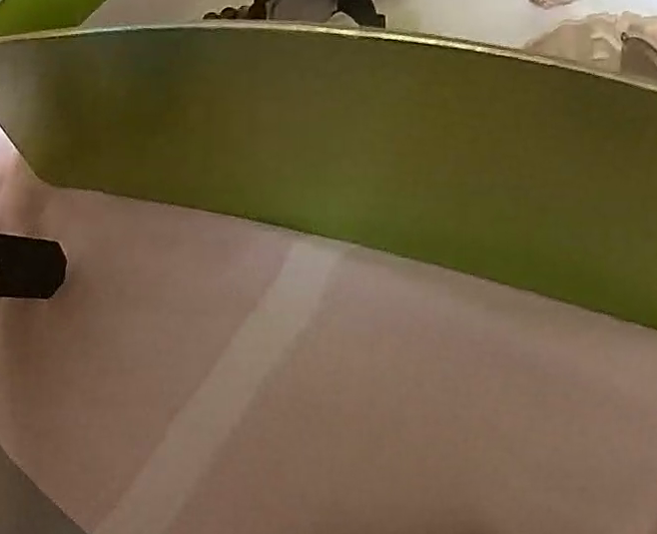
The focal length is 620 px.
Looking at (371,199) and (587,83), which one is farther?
(371,199)

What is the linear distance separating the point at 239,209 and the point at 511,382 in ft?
0.309

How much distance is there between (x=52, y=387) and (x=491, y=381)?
0.128 metres

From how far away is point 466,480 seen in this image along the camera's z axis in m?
0.128

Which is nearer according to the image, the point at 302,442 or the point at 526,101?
the point at 526,101

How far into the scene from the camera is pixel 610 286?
5.27 inches

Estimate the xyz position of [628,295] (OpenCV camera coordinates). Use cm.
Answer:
(7.0, 0.5, 13.2)

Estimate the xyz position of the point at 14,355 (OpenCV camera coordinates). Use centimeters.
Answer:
(-10.5, 2.3, 18.4)

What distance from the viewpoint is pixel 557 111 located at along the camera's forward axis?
10.3cm

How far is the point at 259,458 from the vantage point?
0.471ft

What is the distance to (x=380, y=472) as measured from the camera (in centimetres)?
13.4

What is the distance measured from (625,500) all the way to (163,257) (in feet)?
0.483

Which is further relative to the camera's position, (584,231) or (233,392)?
(233,392)

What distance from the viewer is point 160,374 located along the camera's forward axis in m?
0.164

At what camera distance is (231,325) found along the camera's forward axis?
0.167 metres

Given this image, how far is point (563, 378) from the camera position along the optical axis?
13.6 centimetres

